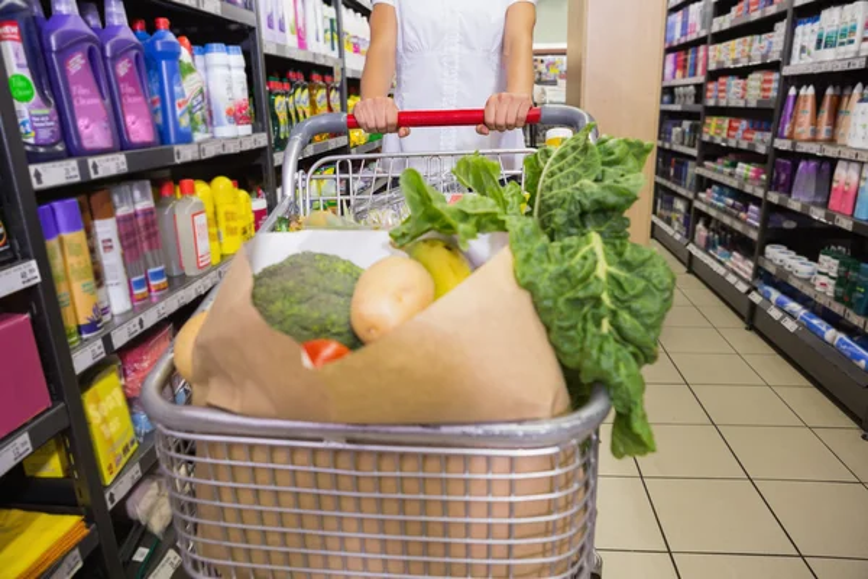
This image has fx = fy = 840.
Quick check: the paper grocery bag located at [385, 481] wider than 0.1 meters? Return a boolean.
True

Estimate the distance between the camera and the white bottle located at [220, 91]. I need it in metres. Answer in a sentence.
The camera sees the white bottle located at [220, 91] at a depth of 1.86 meters.

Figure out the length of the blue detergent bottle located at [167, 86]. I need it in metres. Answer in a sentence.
Based on the photo, the length of the blue detergent bottle located at [167, 86] is estimated at 0.25 meters.

